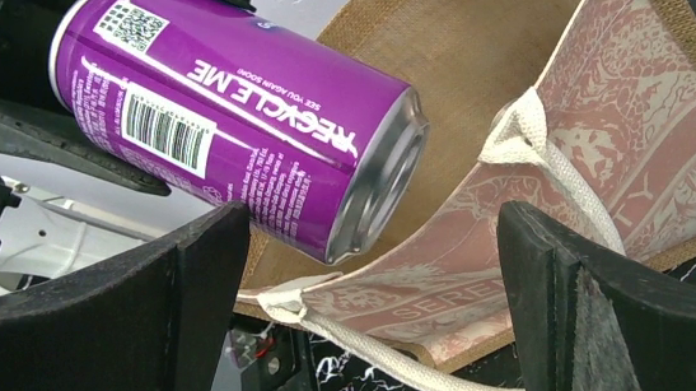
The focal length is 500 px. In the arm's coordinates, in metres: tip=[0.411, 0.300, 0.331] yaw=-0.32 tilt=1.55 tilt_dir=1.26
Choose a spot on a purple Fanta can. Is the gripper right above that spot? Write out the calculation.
Purple Fanta can: pixel (229, 106)
Where the gripper would land: (374, 208)
Offset right in the image ≈ -0.017 m
Offset up in the image ≈ 0.021 m
Image right, in the arm's axes = (cos(yaw), sin(yaw)) = (cos(-0.32), sin(-0.32)) = (0.949, -0.315)
Image up, in the arm's axes = (-sin(yaw), cos(yaw)) = (0.315, 0.949)
Move = offset right * image right + offset up * image up = -0.017 * (0.949, -0.315) + 0.021 * (0.315, 0.949) = (-0.010, 0.025) m
Goal = tip + move = (0.411, 0.300) + (-0.010, 0.025) = (0.401, 0.325) m
Distance to move = sqrt((-0.010)^2 + 0.025^2) = 0.027 m
Lined up (within 0.02 m)? 0.027 >= 0.02, so no
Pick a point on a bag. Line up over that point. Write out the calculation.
Bag: pixel (580, 96)
Where the gripper would land: (374, 208)
Offset right in the image ≈ 0.047 m
Offset up in the image ≈ 0.081 m
Image right, in the arm's axes = (cos(yaw), sin(yaw)) = (cos(-0.32), sin(-0.32)) = (0.949, -0.315)
Image up, in the arm's axes = (-sin(yaw), cos(yaw)) = (0.315, 0.949)
Move = offset right * image right + offset up * image up = 0.047 * (0.949, -0.315) + 0.081 * (0.315, 0.949) = (0.070, 0.062) m
Goal = tip + move = (0.411, 0.300) + (0.070, 0.062) = (0.481, 0.362) m
Distance to move = sqrt(0.070^2 + 0.062^2) = 0.094 m
Lined up already (within 0.02 m)? 0.094 >= 0.02, so no
